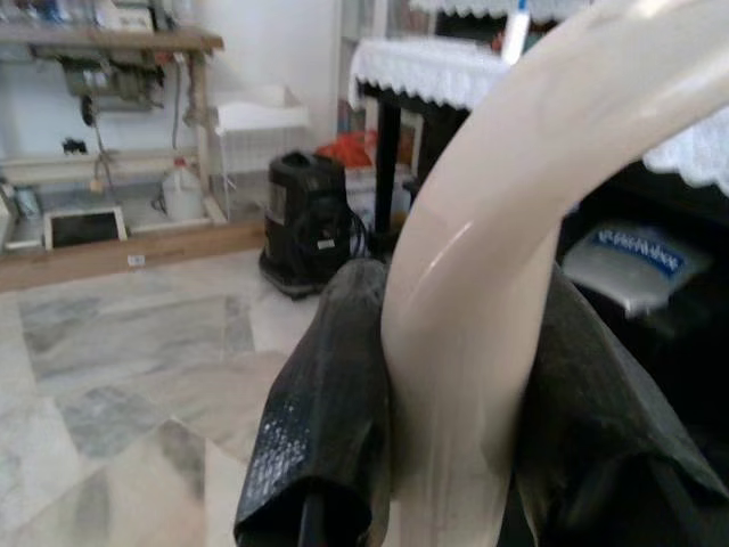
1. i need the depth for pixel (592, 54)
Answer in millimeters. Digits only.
68
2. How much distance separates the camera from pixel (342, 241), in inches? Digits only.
53.0
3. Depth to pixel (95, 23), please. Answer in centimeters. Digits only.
139.3
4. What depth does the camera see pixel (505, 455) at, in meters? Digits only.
0.069
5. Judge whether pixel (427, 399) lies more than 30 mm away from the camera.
yes
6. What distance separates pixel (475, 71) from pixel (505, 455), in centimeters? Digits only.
110.3
